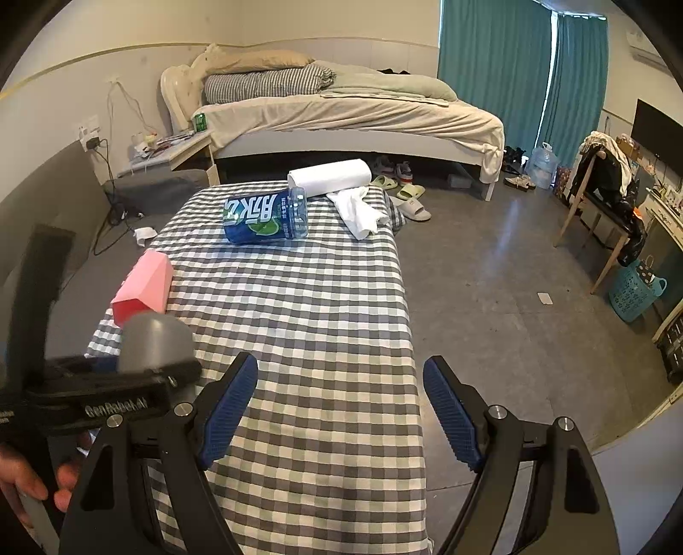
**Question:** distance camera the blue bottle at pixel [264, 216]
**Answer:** 12.3 inches

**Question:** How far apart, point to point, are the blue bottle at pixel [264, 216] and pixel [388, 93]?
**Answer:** 66.6 inches

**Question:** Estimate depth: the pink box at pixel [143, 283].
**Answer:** 8.7 inches

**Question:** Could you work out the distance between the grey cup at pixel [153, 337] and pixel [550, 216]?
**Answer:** 93.3 inches

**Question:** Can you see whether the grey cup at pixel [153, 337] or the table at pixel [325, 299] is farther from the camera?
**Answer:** The table

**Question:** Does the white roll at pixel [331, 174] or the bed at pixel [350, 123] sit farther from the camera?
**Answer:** The bed

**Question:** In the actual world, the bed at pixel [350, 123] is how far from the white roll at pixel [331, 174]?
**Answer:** 44.7 inches

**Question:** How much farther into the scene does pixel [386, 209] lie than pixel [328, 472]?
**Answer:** 10.7 inches

